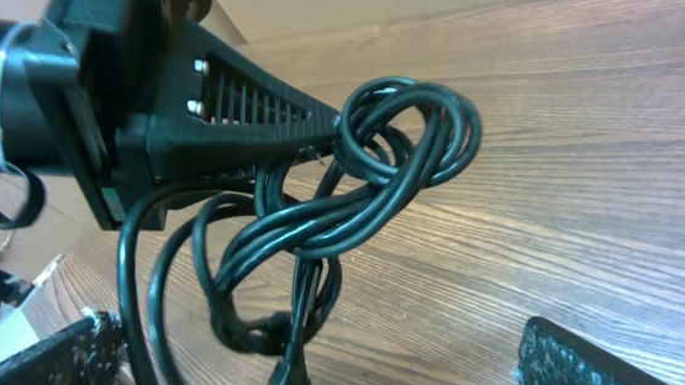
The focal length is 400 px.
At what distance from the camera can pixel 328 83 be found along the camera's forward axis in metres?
0.737

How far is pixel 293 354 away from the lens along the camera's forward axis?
0.151 metres

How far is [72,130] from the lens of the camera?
0.120m

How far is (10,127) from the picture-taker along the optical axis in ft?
0.407

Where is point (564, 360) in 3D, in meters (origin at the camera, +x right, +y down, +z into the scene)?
(0.043, 0.033, 0.079)

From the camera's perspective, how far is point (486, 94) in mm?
531

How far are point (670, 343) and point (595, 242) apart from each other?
92mm

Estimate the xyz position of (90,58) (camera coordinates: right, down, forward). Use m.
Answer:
(-0.073, -0.039, 0.113)

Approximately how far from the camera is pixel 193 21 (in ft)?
0.521

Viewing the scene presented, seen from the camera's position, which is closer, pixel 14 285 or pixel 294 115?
pixel 294 115

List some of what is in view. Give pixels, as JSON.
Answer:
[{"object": "cables", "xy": [368, 196]}]

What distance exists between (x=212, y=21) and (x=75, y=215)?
58.5 cm

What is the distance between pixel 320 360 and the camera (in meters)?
0.420

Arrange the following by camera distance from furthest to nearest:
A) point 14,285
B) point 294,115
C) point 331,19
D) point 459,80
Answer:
1. point 14,285
2. point 331,19
3. point 459,80
4. point 294,115

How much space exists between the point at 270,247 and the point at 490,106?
45.6 centimetres

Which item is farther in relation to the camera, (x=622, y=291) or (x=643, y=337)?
(x=622, y=291)

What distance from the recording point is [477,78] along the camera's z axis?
1.830 ft

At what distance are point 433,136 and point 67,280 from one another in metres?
0.889
